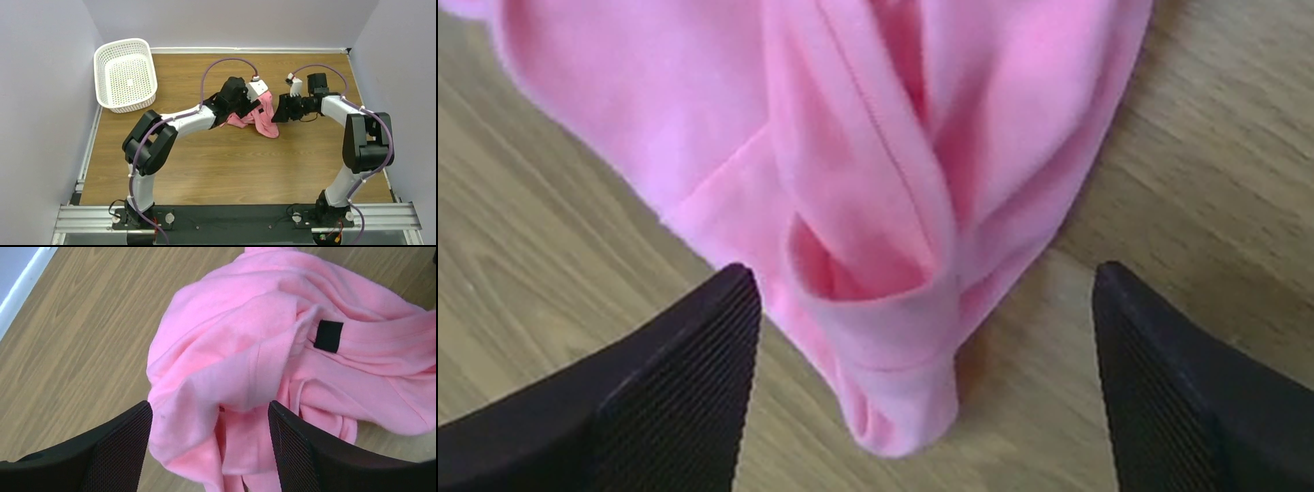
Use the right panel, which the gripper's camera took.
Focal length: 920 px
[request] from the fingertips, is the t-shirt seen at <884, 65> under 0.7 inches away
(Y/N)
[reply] N
